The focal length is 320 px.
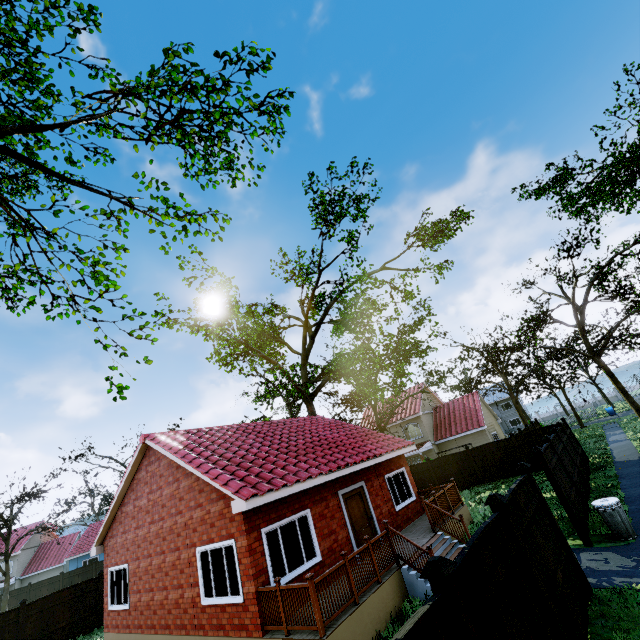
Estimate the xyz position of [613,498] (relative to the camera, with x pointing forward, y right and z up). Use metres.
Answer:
(9.05, 8.30, -5.05)

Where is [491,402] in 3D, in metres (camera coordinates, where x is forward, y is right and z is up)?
(61.00, 32.69, -15.73)

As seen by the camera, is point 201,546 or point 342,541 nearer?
point 201,546

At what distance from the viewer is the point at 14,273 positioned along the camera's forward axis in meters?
15.1

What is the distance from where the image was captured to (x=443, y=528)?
11305 millimetres

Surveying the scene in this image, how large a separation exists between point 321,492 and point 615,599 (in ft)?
24.6

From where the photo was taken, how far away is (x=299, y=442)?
13758 mm

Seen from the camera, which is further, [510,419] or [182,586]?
[510,419]

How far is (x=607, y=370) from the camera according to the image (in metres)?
20.6

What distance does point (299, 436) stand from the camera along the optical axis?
14.6 metres

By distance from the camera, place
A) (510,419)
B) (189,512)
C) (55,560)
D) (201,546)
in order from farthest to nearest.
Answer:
(510,419) → (55,560) → (189,512) → (201,546)

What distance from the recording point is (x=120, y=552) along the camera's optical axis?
12797mm

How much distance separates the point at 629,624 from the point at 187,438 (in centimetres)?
1276

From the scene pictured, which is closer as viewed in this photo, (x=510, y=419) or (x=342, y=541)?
(x=342, y=541)

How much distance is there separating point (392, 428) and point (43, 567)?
50.6 meters

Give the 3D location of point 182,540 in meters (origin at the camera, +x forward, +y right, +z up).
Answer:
(10.25, -4.40, -7.06)

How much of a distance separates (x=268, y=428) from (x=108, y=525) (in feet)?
25.1

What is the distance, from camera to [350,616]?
7.29 m

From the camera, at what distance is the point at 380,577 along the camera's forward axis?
337 inches

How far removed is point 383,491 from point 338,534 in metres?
3.53

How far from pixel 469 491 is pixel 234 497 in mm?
17947

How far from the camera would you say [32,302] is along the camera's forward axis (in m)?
16.7

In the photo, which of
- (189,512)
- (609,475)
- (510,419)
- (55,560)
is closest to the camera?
(189,512)
